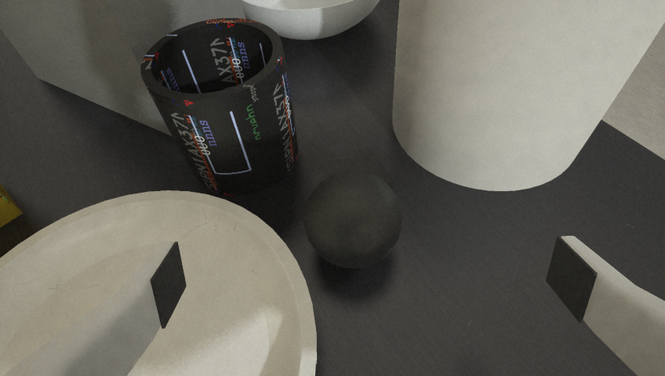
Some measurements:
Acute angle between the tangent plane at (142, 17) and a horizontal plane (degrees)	90°
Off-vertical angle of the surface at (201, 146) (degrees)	1°
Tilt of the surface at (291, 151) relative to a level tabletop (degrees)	88°
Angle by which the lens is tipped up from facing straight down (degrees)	38°
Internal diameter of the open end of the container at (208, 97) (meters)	0.05m
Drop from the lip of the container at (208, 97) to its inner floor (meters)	0.05m
